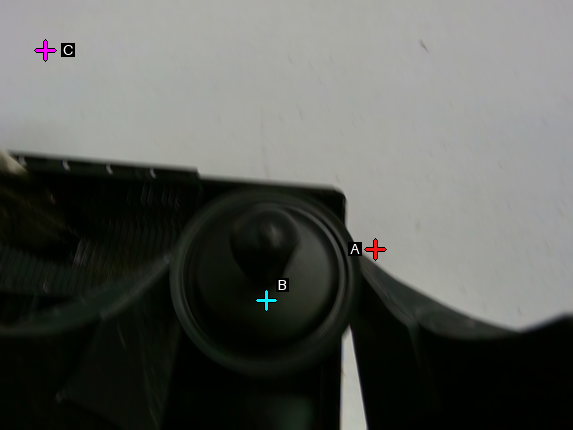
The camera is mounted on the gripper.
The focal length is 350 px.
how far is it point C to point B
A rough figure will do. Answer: The segment joining point C and point B has a length of 334 mm.
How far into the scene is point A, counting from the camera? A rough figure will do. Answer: The z-distance from the camera to point A is 254 mm.
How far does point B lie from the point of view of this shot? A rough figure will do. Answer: From the viewpoint of this photo, point B is 100 mm away.
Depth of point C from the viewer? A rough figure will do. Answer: From the lens, point C is about 304 mm away.
